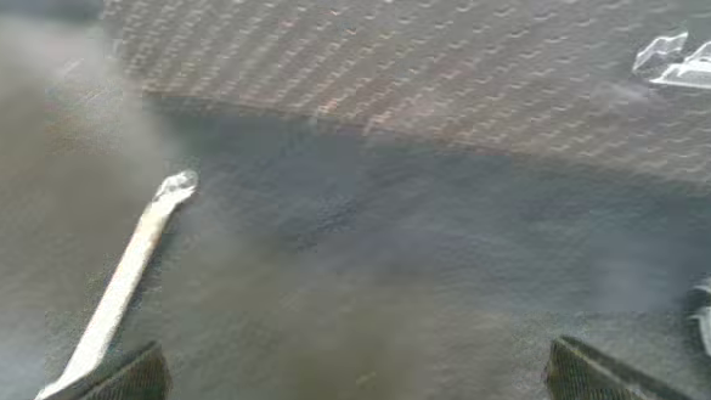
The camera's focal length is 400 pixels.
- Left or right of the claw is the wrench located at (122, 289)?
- From what I can see, left.
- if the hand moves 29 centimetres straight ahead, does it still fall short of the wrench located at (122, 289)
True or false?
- false
